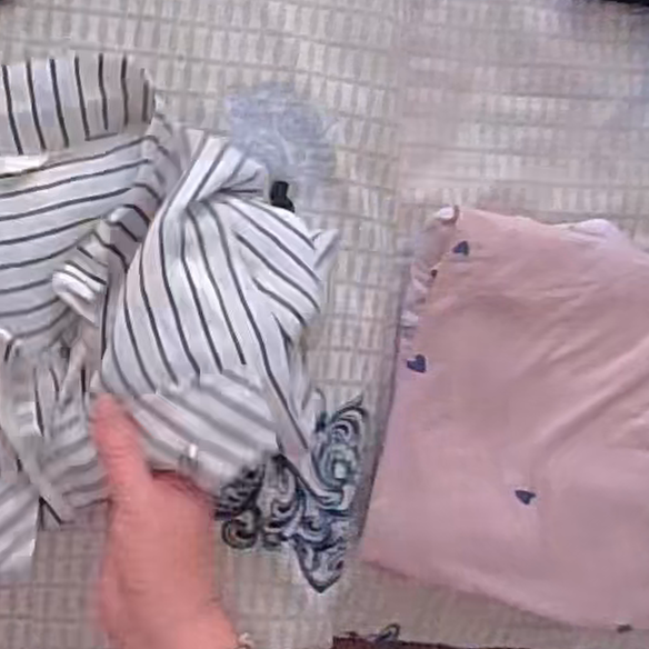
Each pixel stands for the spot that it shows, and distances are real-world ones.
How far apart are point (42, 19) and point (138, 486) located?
0.923ft

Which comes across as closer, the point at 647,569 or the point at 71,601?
the point at 71,601

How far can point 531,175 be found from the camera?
2.091ft

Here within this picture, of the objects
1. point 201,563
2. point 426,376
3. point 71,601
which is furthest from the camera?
point 426,376

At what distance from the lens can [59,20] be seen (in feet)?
1.543

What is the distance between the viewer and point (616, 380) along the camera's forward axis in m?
0.607

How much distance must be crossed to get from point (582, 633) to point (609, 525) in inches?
3.55

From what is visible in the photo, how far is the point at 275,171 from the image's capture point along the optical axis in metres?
0.523

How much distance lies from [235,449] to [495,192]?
0.315 metres

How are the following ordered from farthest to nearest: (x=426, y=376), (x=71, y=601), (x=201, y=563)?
(x=426, y=376), (x=71, y=601), (x=201, y=563)

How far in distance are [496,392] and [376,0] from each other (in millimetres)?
276

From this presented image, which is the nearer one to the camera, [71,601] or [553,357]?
[71,601]

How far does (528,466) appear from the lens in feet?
1.989

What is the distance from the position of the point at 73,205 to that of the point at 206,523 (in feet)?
0.586

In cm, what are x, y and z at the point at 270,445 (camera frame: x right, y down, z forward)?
(-2.9, 6.0, 42.6)

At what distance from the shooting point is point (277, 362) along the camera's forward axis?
0.425 meters

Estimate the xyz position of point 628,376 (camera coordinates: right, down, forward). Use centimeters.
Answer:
(20.5, 3.3, 60.9)

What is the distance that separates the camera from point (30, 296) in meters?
0.422

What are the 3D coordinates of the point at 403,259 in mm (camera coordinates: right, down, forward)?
(54, -48, 599)

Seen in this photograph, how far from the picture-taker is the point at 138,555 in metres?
0.408

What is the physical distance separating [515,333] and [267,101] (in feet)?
0.754

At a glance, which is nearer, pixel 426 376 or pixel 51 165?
pixel 51 165

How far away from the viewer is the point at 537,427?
603mm
